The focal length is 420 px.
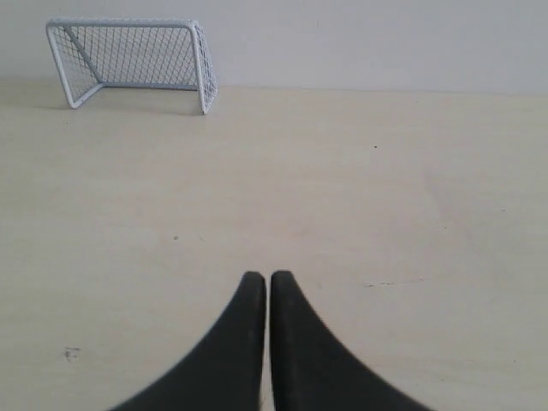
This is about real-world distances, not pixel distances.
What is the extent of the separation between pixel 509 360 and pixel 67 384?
0.299 m

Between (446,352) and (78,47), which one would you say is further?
(78,47)

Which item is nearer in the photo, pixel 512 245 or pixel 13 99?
pixel 512 245

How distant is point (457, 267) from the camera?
36.0 cm

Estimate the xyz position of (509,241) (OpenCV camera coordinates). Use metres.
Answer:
(0.214, 0.049, 0.384)

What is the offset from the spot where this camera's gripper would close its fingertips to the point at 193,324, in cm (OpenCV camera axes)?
(-5.9, 7.0, 19.8)

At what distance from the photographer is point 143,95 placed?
661 mm

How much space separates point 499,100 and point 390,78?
16.0cm

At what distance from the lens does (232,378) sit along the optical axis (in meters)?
0.067

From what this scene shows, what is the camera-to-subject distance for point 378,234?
394mm

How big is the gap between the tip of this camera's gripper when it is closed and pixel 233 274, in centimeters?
24.2

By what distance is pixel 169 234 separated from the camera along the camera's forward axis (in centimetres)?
39.8

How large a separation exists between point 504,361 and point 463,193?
0.194m

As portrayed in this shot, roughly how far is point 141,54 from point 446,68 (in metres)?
0.457

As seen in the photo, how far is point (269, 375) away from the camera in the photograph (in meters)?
0.105

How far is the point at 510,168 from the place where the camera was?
47.9 centimetres

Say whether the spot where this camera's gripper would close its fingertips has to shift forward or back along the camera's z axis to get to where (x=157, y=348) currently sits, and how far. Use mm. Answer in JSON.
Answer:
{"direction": "forward", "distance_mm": 181}

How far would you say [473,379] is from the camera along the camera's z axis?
281 mm

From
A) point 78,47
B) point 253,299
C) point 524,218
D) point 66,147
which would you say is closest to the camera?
point 253,299

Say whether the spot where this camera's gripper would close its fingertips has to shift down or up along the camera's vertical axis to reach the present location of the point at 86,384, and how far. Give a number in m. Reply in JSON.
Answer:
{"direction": "down", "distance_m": 0.098}

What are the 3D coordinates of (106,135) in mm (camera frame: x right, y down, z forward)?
(-218, -68, 557)

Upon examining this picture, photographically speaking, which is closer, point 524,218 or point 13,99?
point 524,218

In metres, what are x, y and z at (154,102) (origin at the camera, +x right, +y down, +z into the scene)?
(-0.179, -0.129, 0.640)

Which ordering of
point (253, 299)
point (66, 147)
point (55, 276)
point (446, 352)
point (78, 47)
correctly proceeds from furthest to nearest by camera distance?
point (78, 47), point (66, 147), point (55, 276), point (446, 352), point (253, 299)

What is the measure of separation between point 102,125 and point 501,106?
0.561m

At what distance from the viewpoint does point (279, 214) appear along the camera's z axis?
16.49 inches

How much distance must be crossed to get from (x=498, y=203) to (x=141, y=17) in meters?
0.540
